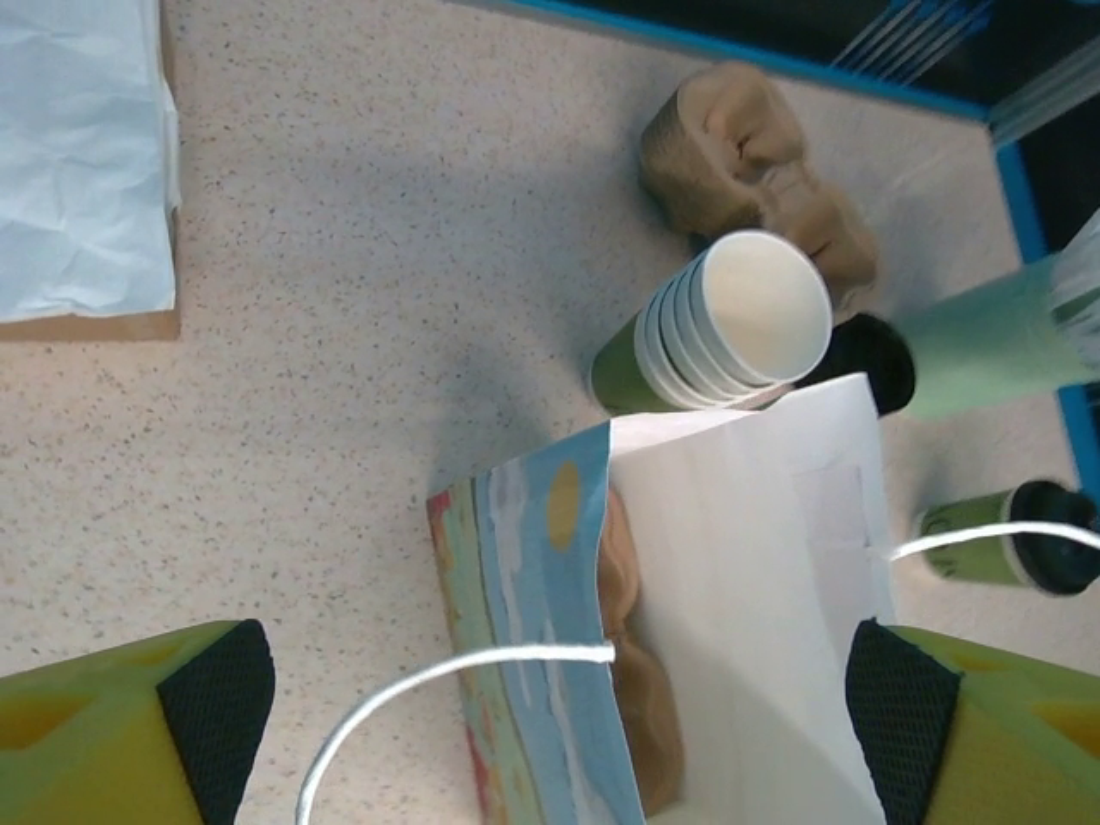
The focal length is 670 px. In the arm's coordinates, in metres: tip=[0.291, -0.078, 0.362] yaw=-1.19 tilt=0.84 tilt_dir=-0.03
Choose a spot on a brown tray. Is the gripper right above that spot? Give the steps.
Brown tray: pixel (107, 329)
Going straight down, the gripper lands at: (323, 614)
Offset right in the image ≈ -0.135 m
Offset up in the image ≈ 0.154 m
Image right, in the arm's axes = (cos(yaw), sin(yaw)) = (cos(-1.19), sin(-1.19)) = (0.372, -0.928)
Image up, in the arm's axes = (-sin(yaw), cos(yaw)) = (0.928, 0.372)
Move = offset right × image right + offset up × image up = -0.135 × (0.372, -0.928) + 0.154 × (0.928, 0.372) = (0.093, 0.183) m
Target = tip + move = (0.291, -0.078) + (0.093, 0.183) = (0.384, 0.105) m
Length of the move = √(0.093² + 0.183²) = 0.205 m
Lined up (within 0.02 m)? 0.205 ≥ 0.02, so no
